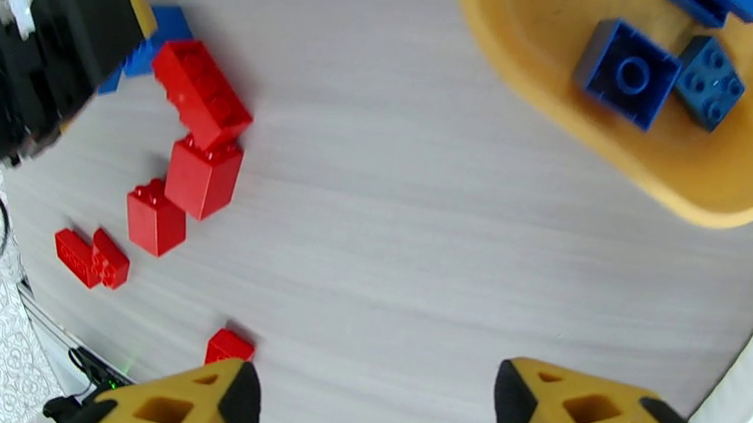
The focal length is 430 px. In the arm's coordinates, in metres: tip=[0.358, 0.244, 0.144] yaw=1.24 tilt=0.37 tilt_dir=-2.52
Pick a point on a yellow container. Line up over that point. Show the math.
Yellow container: pixel (507, 15)
Where the gripper would land: (469, 204)
Gap right in the picture ≈ 0.017 m
Gap up in the picture ≈ 0.092 m
Picture right, in the arm's axes = (cos(yaw), sin(yaw)) = (cos(1.24), sin(1.24)) = (0.325, 0.946)
Picture up, in the arm's axes = (-sin(yaw), cos(yaw)) = (-0.946, 0.325)
Move = gap right * picture right + gap up * picture up = 0.017 * (0.325, 0.946) + 0.092 * (-0.946, 0.325) = (-0.082, 0.046) m
Goal = tip + move = (0.358, 0.244) + (-0.082, 0.046) = (0.276, 0.290) m
Length of the move = sqrt((-0.082)^2 + 0.046^2) = 0.094 m
Lined up already (within 0.02 m)? 0.094 >= 0.02, so no
